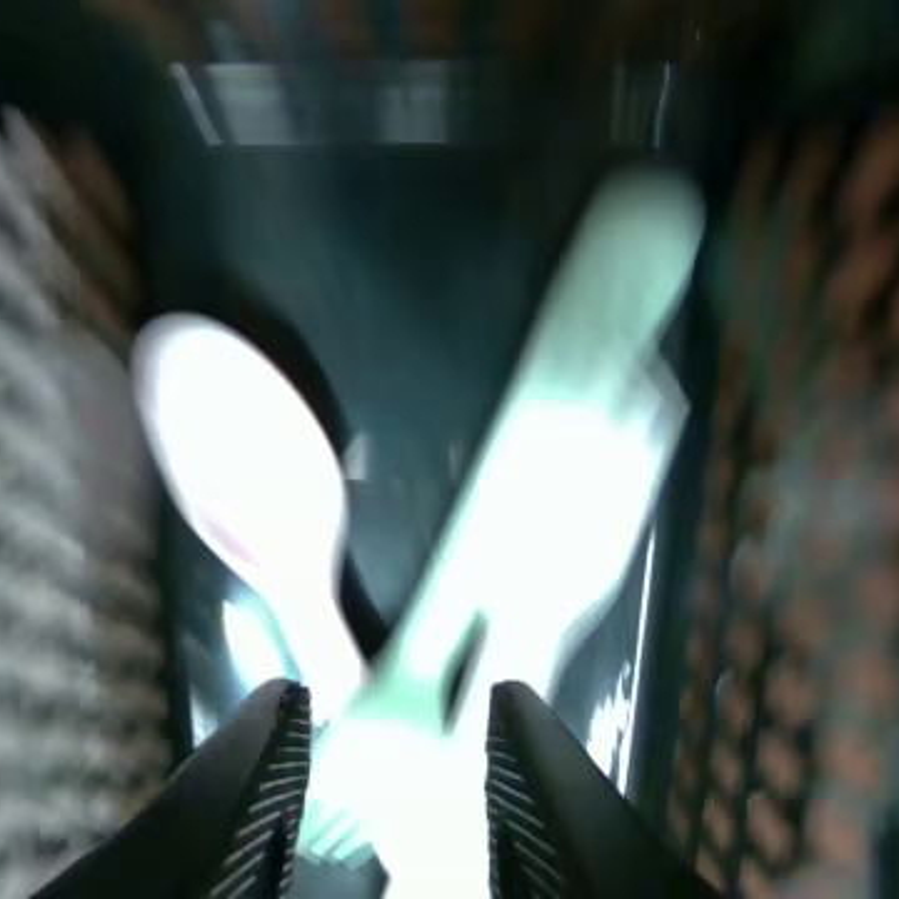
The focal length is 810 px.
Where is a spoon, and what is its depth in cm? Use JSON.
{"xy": [240, 450], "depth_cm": 15.6}
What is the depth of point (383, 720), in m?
0.173
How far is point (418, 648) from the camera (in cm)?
17.0
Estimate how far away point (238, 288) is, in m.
0.156
